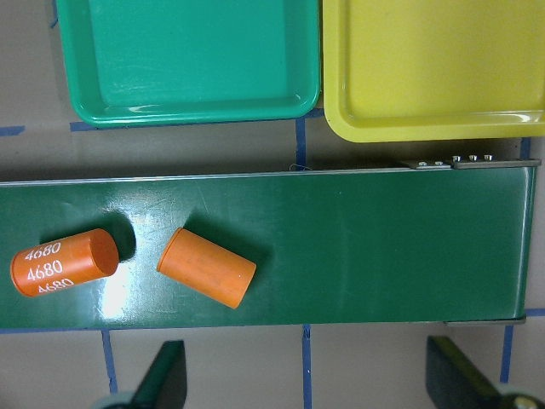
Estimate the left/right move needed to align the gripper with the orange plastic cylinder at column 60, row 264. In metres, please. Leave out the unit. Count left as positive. 0.207
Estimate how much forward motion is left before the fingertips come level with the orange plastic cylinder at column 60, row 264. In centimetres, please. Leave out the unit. 19.7
